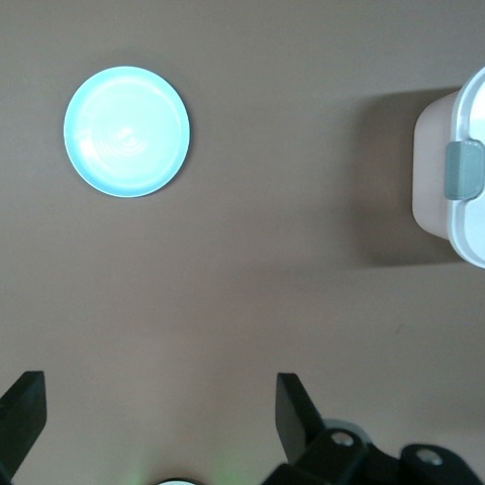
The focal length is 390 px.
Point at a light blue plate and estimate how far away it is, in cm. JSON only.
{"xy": [126, 131], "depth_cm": 58.4}
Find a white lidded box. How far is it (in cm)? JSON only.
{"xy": [477, 172], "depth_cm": 42.7}
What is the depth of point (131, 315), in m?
0.64
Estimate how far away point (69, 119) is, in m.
0.57
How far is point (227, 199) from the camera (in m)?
0.60
